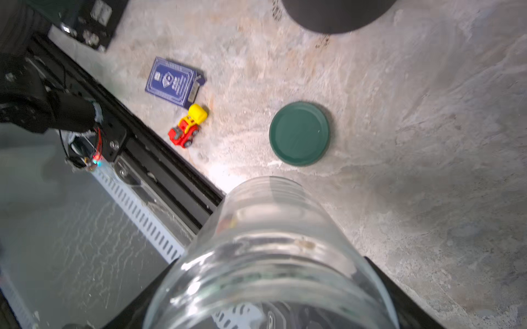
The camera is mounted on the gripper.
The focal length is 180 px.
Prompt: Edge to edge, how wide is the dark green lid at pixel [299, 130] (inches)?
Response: 3.2 inches

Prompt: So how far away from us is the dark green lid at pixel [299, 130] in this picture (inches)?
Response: 9.9 inches

